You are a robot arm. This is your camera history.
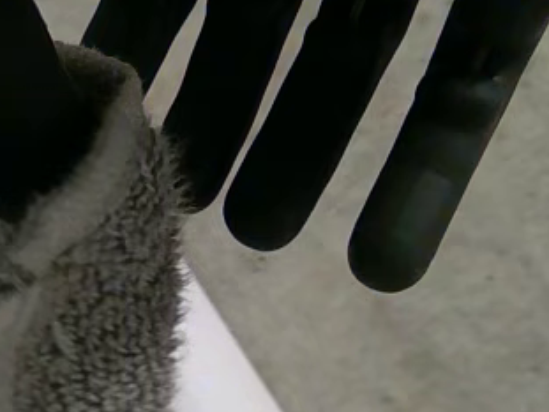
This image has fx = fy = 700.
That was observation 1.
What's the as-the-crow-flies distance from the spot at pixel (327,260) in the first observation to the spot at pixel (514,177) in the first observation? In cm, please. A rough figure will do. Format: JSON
{"value_cm": 20}
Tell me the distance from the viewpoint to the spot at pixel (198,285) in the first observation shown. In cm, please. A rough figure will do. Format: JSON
{"value_cm": 79}
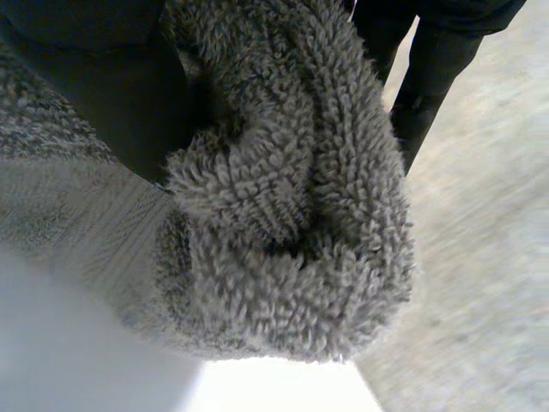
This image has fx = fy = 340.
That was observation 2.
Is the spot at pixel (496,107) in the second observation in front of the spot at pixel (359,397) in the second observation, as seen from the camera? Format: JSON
{"value": false}
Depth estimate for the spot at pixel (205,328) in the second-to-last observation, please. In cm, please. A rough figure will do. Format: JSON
{"value_cm": 74}
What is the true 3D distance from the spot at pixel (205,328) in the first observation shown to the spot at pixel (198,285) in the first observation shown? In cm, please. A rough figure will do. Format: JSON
{"value_cm": 7}
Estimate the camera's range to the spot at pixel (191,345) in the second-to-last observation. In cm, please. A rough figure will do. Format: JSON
{"value_cm": 68}
